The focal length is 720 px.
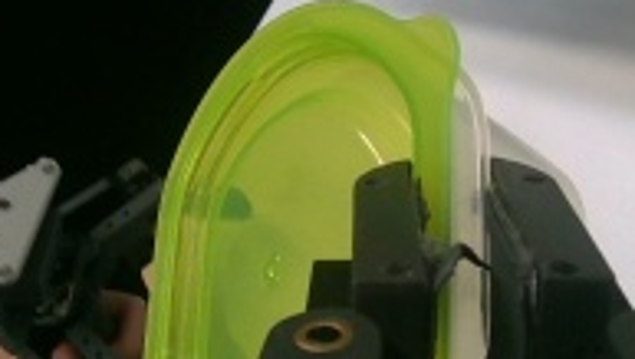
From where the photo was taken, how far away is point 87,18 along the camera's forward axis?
3.691 feet

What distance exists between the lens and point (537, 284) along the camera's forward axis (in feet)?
0.246

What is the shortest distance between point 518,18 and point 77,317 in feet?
0.833

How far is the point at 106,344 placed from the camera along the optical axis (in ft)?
1.165

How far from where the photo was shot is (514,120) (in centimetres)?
30.0

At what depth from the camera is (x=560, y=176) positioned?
0.878 ft

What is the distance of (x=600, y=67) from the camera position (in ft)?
0.899

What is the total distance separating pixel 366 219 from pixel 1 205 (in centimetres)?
28.3

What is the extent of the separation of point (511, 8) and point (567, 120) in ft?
0.269

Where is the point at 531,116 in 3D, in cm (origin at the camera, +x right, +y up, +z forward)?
(9.0, 2.6, 29.4)

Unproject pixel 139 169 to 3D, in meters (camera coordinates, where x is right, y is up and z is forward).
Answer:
(-0.094, 0.005, 0.394)

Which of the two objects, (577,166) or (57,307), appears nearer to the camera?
(577,166)

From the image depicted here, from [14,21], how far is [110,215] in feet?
2.692

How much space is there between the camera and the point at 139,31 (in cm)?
116.0

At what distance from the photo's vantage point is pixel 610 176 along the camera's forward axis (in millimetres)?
249

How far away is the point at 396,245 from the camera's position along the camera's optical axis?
0.086 meters

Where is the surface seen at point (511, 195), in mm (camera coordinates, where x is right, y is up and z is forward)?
(27, -2, 96)

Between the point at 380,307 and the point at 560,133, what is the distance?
0.220m
